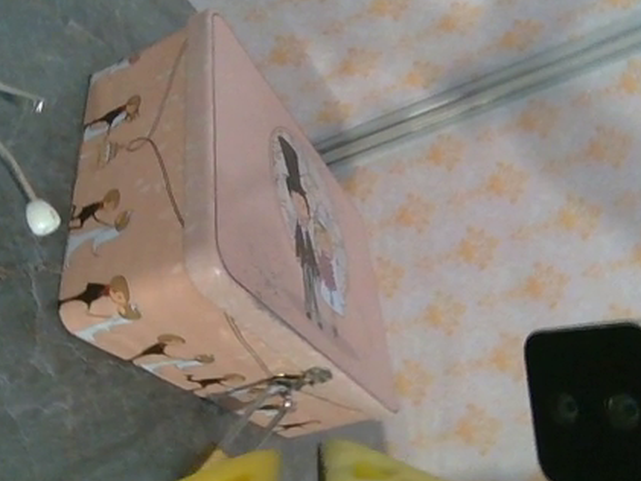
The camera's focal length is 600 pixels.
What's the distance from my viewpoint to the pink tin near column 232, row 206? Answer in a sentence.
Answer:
The camera sees the pink tin near column 232, row 206 at a depth of 10.5 inches.
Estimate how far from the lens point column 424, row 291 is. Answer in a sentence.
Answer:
Point column 424, row 291 lies at roughly 30.4 inches from the camera.
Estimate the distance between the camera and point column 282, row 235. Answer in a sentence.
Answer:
Point column 282, row 235 has a depth from the camera of 12.5 inches.
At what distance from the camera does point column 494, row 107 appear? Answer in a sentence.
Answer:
From where the picture was taken, point column 494, row 107 is about 31.8 inches away.
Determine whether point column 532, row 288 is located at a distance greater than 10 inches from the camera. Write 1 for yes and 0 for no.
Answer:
1
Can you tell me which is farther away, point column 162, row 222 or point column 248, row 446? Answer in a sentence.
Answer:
Of point column 162, row 222 and point column 248, row 446, the one farther from the camera is point column 248, row 446.
